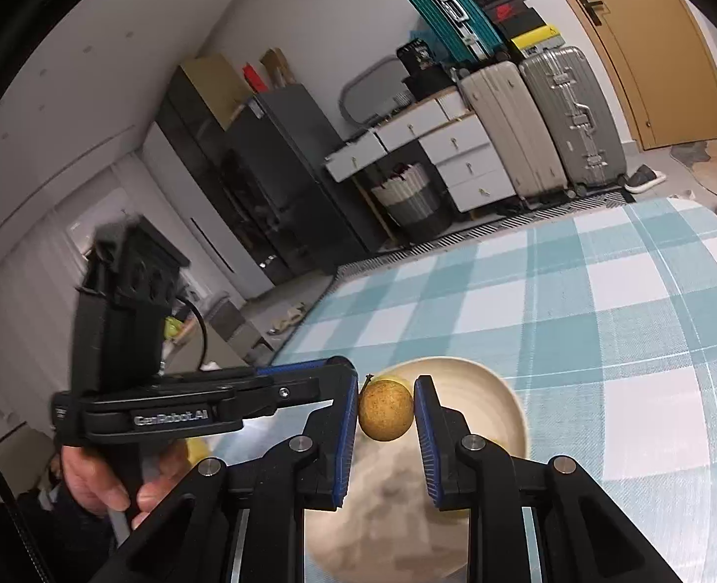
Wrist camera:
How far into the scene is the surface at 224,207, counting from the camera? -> ~10 feet.
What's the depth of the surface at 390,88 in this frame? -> ~6 feet.
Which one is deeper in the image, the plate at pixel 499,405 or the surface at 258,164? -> The surface at 258,164.
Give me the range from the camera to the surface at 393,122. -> ~5 feet.
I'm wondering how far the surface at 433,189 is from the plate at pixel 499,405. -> ~6 feet.
